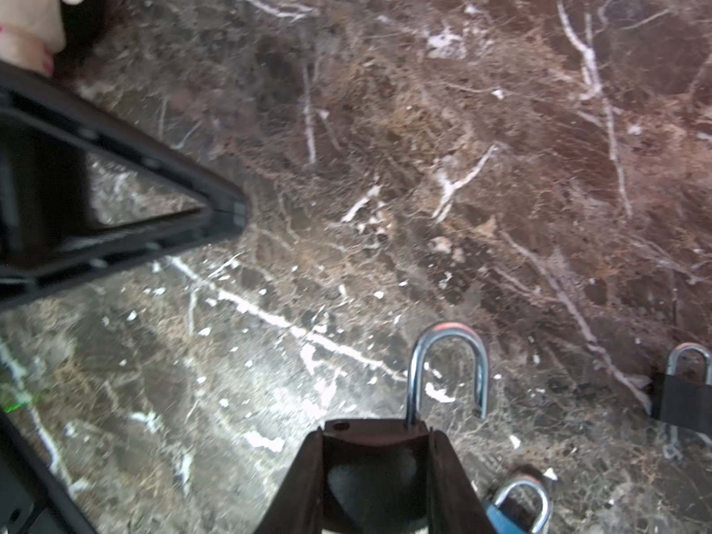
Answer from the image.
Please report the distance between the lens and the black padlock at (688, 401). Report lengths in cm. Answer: Close to 17cm.
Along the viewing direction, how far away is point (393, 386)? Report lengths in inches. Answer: Roughly 8in.
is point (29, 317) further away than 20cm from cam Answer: yep
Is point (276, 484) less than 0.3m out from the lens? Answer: yep
